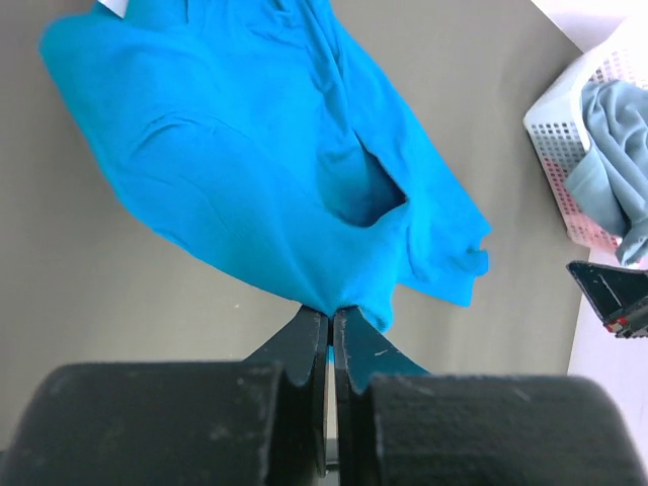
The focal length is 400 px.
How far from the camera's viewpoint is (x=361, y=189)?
0.46 metres

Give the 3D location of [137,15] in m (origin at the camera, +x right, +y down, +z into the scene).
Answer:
(-0.159, -0.189, 0.323)

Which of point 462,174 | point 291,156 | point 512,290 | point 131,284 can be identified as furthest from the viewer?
point 512,290

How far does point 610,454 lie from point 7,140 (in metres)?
0.40

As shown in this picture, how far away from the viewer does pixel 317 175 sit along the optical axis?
0.44m

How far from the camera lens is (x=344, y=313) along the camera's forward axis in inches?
4.38

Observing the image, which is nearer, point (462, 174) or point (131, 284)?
point (131, 284)

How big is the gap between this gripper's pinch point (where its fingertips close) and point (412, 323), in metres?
0.42

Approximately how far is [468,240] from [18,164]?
517 mm

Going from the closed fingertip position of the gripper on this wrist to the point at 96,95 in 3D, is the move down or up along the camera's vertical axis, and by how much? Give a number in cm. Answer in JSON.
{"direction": "up", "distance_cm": 13.1}

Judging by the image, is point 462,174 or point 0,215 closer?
point 0,215

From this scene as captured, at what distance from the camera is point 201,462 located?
1.16 inches

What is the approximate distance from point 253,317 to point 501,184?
0.44 meters

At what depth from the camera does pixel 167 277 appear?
1.226ft

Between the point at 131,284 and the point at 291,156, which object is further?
the point at 291,156

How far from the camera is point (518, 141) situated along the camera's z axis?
64.0 centimetres

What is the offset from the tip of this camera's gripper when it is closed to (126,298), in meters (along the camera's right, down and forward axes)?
(-0.185, 0.030, 0.207)

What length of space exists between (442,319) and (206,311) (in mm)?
341

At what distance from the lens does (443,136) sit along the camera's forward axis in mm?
551

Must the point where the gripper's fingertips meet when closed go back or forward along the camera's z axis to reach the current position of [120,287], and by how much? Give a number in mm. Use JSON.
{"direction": "forward", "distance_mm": 204}

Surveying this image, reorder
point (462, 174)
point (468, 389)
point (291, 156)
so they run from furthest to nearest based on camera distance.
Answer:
point (462, 174) > point (291, 156) > point (468, 389)

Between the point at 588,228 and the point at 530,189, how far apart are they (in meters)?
0.13

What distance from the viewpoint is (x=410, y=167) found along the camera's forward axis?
484 mm

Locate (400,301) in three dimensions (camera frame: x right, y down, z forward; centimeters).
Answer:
(9.5, 7.7, 52.7)

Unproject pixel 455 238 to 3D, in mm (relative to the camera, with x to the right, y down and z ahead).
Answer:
(176, -7, 552)

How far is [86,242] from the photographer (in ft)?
1.11

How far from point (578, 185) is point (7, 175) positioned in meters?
0.68
